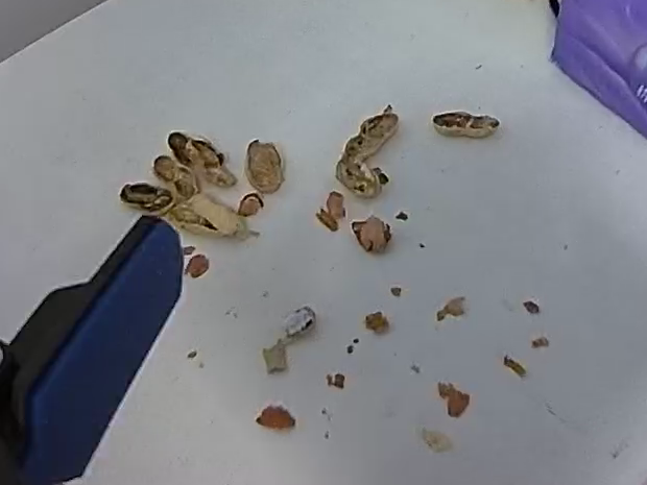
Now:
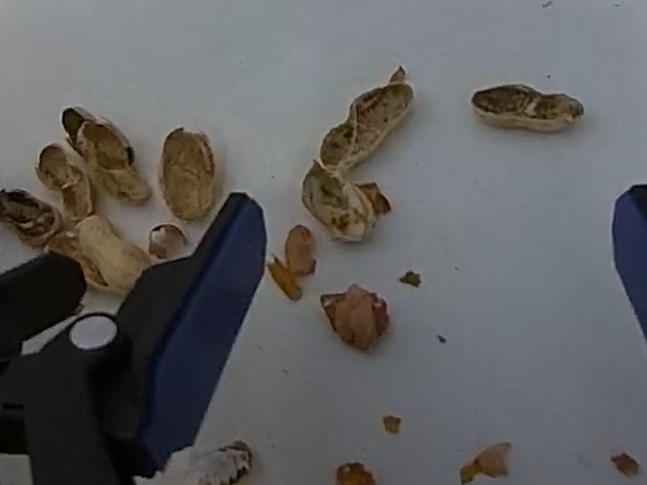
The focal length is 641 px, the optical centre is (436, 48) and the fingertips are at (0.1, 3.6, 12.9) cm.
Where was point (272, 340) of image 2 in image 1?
[322, 253]
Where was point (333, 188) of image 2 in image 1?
[354, 170]
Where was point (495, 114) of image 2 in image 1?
[447, 127]
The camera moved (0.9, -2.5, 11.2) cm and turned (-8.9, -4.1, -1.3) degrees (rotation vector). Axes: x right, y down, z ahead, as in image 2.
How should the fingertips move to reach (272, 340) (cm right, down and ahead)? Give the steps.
In image 1: (322, 253)
Lens distortion: too large to triangulate
Estimated depth ≈ 12.6 cm
Right of the camera ≈ -3.6 cm
Down from the camera ≈ 6.4 cm
Offset = (right, down, depth) - fingertips = (-3.6, 6.4, 12.6) - (0.1, 3.6, 12.9) = (-3.7, 2.8, -0.3) cm
Is that point where the fingertips would close? no
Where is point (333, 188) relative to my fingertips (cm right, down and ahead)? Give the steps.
In image 1: (354, 170)
Lens distortion: small
With the camera's turn undone = (354, 170) rotated by (8.9, 4.1, 1.3) degrees = (400, 67)
Disparity in y = 67 - 188 = -121 px
Pixels from centre = 67 - 48 = 19 px
Depth = (focal length × move down - pixels from centre × move ahead) / disparity = (641 × (-2.5) - 19 × 11.2) / (-121) = (-1602.5 - 212.8) / (-121) = -1815.3 / (-121) = 15.0 cm
Right of the camera ≈ -2.5 cm
Down from the camera ≈ 3.4 cm
Offset = (right, down, depth) - fingertips = (-2.5, 3.4, 15.0) - (0.1, 3.6, 12.9) = (-2.6, -0.2, 2.1) cm
Is that point where the fingertips would close? no
